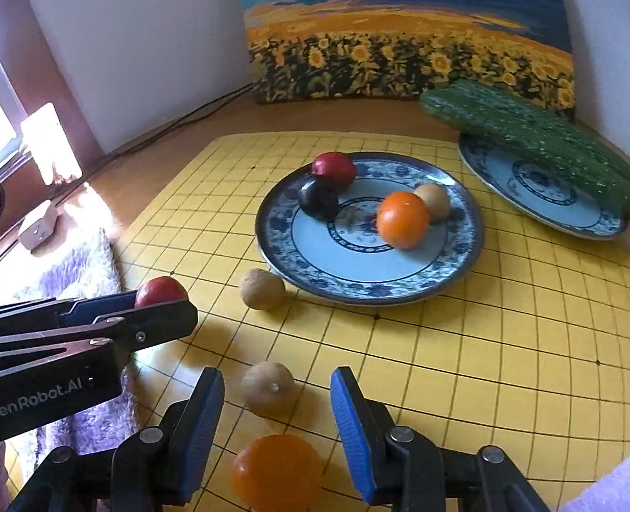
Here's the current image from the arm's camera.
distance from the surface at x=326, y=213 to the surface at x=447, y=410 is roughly 5.5 inches
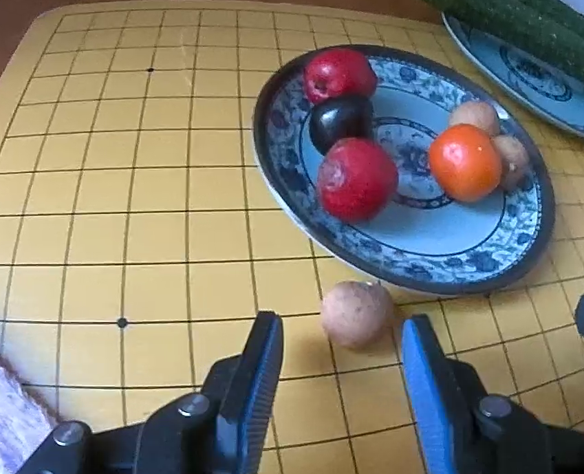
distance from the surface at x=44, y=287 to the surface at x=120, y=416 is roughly 2.1 inches
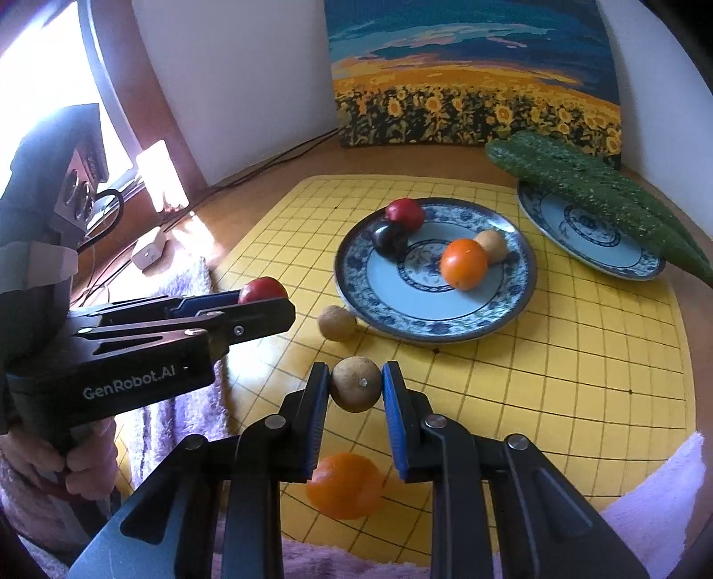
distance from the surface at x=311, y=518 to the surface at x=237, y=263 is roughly 9.4 inches
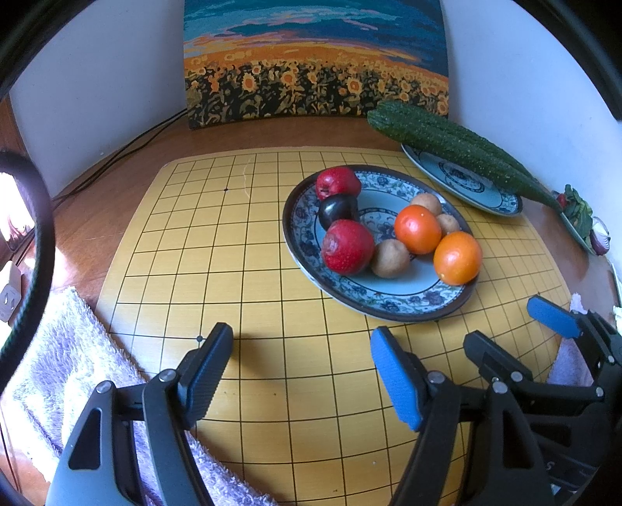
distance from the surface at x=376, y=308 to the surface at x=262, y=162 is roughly 7.3 inches
